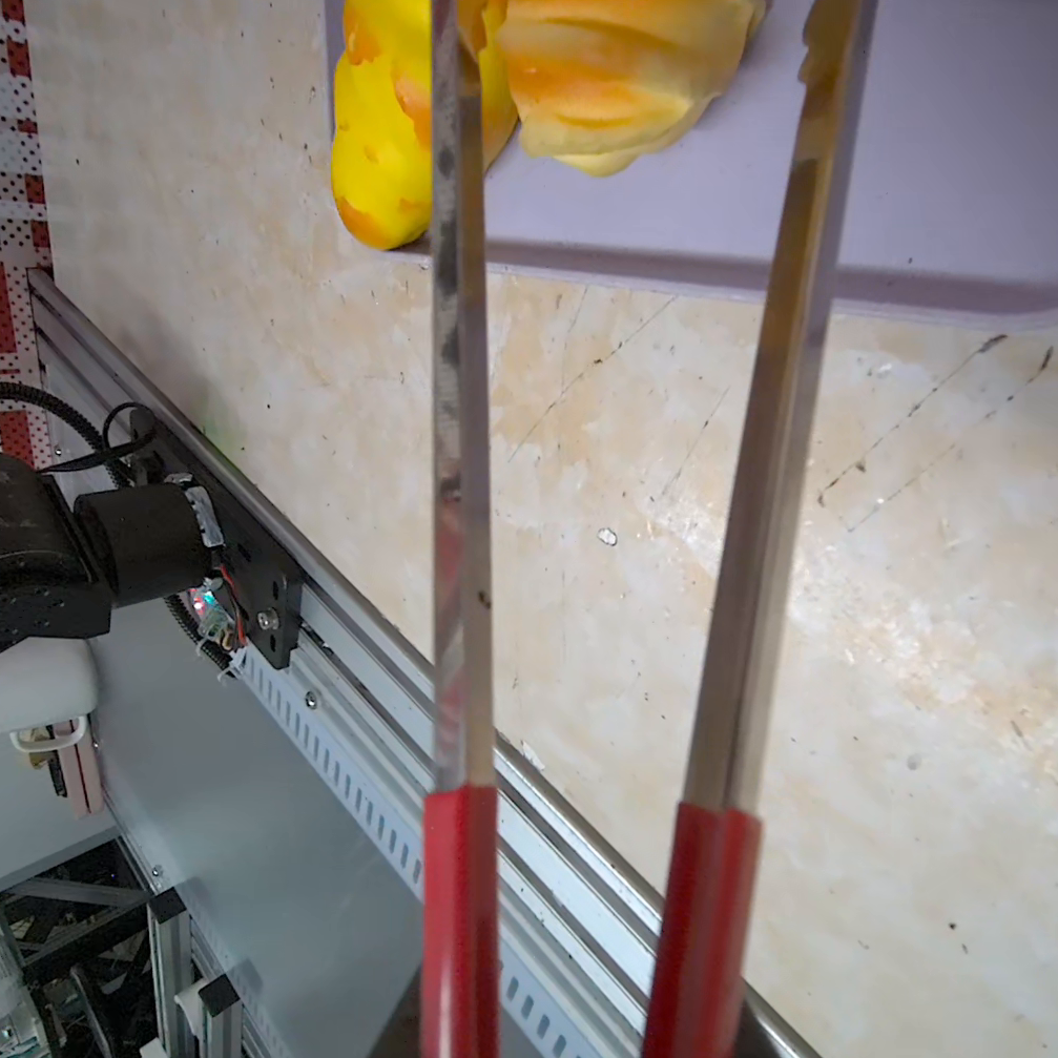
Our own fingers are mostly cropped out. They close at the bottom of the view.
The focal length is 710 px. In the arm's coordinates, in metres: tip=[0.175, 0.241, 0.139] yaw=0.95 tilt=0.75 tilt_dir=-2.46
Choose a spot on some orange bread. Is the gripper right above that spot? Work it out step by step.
Orange bread: at (621, 68)
Where the gripper would land: (889, 704)
Offset right in the image ≈ -0.058 m
Offset up in the image ≈ 0.137 m
Image right, in the arm's axes = (cos(yaw), sin(yaw)) = (cos(0.95), sin(0.95)) = (0.582, 0.813)
Image up, in the arm's axes = (-sin(yaw), cos(yaw)) = (-0.813, 0.582)
Move = offset right * image right + offset up * image up = -0.058 * (0.582, 0.813) + 0.137 * (-0.813, 0.582) = (-0.145, 0.033) m
Goal = tip + move = (0.175, 0.241) + (-0.145, 0.033) = (0.030, 0.274) m
Distance to move = sqrt((-0.145)^2 + 0.033^2) = 0.149 m
Lined up (within 0.02 m)? 0.149 >= 0.02, so no
